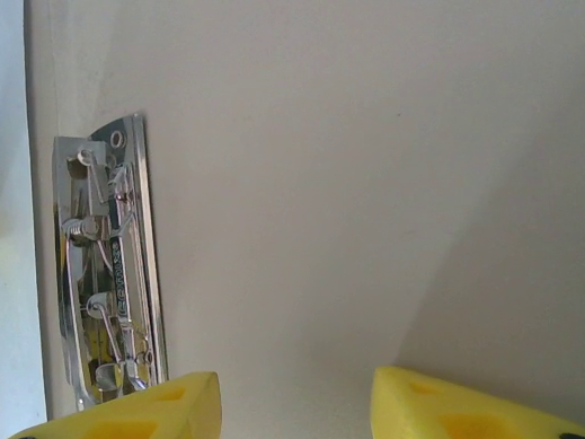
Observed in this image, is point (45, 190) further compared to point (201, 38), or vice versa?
point (45, 190)

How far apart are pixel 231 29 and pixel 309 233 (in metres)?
0.060

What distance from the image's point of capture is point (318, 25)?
0.342 feet

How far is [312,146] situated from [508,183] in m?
0.044

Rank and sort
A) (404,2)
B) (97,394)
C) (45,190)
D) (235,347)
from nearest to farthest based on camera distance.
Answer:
(404,2) < (235,347) < (97,394) < (45,190)

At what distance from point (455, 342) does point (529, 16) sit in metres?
0.062

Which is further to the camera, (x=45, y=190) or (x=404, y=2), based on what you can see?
(x=45, y=190)

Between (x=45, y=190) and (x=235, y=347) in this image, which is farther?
(x=45, y=190)

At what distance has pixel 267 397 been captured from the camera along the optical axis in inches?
4.31

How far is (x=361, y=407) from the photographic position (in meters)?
0.096

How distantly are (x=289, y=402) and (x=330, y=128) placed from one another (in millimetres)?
66

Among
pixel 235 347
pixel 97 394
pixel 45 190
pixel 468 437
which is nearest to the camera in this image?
pixel 468 437

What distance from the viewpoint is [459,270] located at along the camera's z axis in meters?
0.085

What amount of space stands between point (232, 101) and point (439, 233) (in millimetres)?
64

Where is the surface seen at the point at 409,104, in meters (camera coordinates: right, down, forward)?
(0.024, -0.024, 0.092)

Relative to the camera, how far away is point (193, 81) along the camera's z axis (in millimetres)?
127

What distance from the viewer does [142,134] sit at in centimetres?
13.8

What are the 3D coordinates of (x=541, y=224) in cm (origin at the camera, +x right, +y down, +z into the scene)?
(4.4, 0.1, 7.8)

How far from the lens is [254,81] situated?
114mm

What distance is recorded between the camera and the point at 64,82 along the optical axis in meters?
0.165

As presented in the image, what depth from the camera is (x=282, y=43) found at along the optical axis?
0.110m

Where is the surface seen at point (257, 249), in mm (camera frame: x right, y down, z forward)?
(-9, 8, 112)
